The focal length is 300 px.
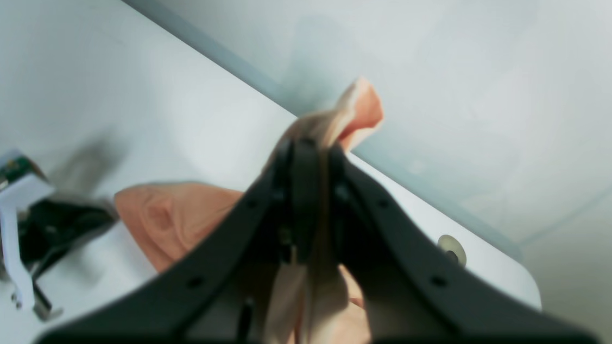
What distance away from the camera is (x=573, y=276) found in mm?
731

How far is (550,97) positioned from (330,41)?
40.2cm

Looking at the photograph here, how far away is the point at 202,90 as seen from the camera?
1.699ft

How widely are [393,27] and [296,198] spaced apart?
522 millimetres

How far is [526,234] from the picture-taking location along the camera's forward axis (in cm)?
70.0

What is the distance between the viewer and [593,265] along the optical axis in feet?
2.25

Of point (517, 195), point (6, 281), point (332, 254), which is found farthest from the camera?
point (517, 195)

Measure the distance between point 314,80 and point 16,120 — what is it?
0.48 meters

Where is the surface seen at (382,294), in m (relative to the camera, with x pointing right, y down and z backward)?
(0.019, 0.031, -0.074)

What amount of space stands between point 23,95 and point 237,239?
490 mm

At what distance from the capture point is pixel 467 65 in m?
0.51

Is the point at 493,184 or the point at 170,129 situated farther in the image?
the point at 493,184

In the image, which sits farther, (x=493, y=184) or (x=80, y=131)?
(x=493, y=184)

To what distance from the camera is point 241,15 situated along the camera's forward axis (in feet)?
2.00

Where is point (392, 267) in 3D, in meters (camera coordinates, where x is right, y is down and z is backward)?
(0.019, 0.021, -0.065)

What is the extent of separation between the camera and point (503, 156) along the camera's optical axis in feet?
1.95

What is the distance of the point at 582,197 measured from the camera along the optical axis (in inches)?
23.25

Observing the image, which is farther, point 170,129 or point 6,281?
point 170,129

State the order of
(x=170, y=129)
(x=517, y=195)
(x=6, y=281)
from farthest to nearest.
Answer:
1. (x=517, y=195)
2. (x=170, y=129)
3. (x=6, y=281)

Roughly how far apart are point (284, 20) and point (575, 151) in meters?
0.61

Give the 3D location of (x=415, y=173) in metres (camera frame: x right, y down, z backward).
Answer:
(0.261, 0.003, -0.700)

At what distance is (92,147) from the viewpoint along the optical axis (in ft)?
1.30

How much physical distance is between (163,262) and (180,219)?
0.179ft
